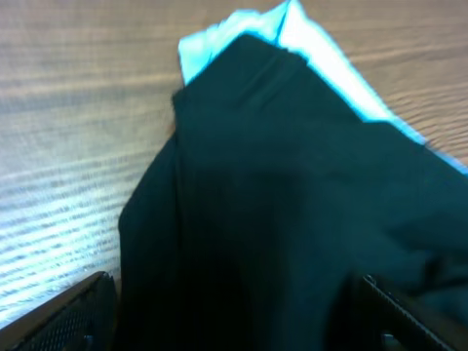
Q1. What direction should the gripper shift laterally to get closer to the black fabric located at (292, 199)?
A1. right

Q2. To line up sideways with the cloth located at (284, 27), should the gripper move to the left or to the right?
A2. right

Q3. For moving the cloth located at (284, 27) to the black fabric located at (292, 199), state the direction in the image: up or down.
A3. down

